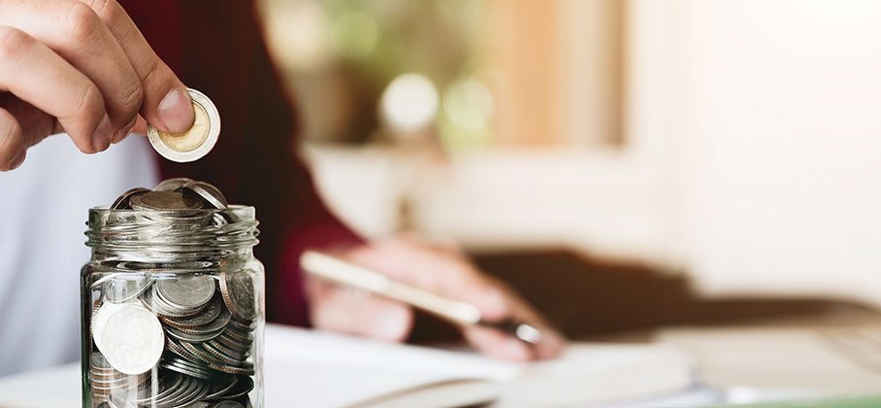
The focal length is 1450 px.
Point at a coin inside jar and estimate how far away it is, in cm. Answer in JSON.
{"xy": [164, 201], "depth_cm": 49.6}
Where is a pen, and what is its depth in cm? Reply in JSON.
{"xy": [408, 295], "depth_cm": 71.8}
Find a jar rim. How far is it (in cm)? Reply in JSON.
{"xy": [173, 228], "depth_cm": 49.1}
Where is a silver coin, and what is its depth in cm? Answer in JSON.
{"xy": [191, 136], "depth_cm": 52.5}
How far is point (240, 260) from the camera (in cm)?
51.7
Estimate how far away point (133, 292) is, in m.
0.49
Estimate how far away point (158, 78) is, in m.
0.50
